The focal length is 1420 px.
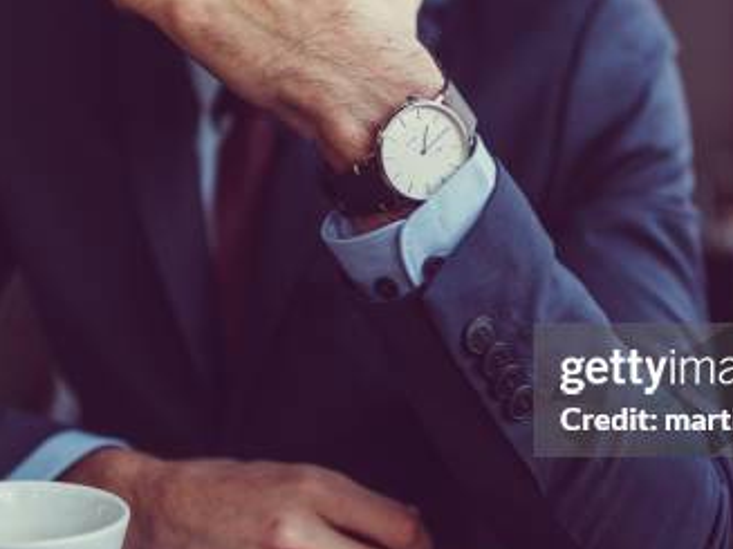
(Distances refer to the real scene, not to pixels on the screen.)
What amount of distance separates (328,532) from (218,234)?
0.42m

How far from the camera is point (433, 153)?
85 centimetres

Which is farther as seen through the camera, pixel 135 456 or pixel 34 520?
pixel 135 456

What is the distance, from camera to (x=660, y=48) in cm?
122

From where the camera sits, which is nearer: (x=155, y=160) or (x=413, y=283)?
(x=413, y=283)

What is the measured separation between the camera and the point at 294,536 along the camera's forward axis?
86 centimetres

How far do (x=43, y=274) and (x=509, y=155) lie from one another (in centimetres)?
43

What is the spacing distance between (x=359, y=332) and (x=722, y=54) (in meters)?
5.21

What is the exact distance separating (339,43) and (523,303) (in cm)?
20

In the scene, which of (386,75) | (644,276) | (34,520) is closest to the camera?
(34,520)

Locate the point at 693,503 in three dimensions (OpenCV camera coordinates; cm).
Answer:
(21, 15, 90)

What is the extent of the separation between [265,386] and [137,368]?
132 millimetres

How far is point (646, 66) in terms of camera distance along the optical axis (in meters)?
1.20

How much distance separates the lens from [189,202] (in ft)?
3.94

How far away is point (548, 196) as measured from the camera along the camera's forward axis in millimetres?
1185

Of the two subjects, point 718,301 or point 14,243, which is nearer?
point 14,243

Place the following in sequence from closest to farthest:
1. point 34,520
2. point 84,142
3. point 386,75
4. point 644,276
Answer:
1. point 34,520
2. point 386,75
3. point 644,276
4. point 84,142

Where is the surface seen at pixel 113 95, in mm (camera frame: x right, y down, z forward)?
(-227, -161, 1280)

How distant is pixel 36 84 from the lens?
1327 mm

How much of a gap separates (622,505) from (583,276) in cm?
23

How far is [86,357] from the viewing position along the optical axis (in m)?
1.28

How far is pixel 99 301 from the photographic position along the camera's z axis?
4.13 feet

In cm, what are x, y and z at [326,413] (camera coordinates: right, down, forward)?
(-3, 11, 116)
